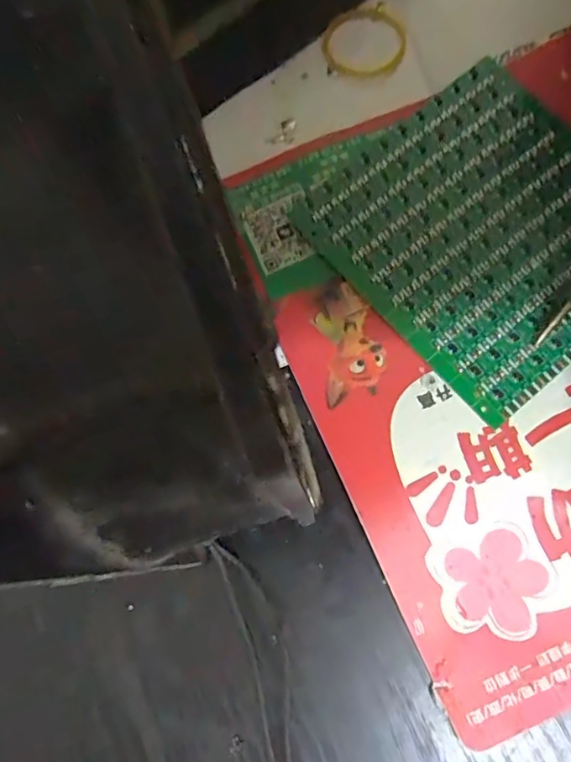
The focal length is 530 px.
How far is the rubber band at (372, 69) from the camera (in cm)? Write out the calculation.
Edge pixels: (321, 41), (407, 41)
True size ≈ 3.2 cm
Apparent size = 407 - 321 = 86 px
Distance from the camera = focal length × true size / apparent size = 530 × 3.2 / 86 = 19.7 cm
